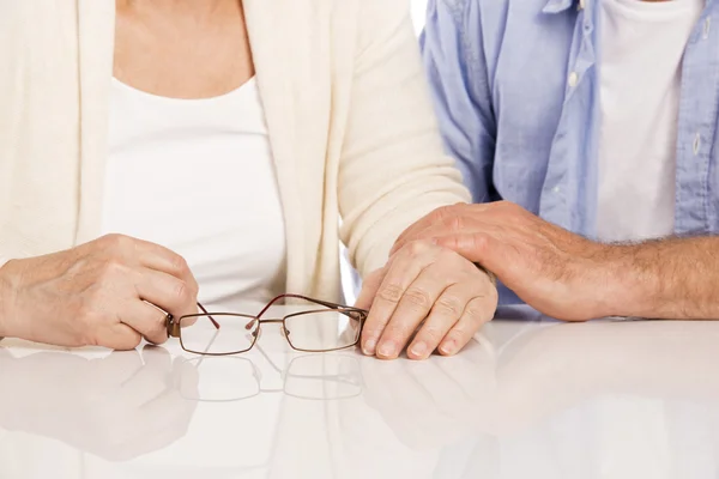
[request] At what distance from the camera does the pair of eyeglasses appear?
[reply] ~1.076 m
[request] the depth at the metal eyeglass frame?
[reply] ~0.977 m
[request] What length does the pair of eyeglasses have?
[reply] ~0.137 m
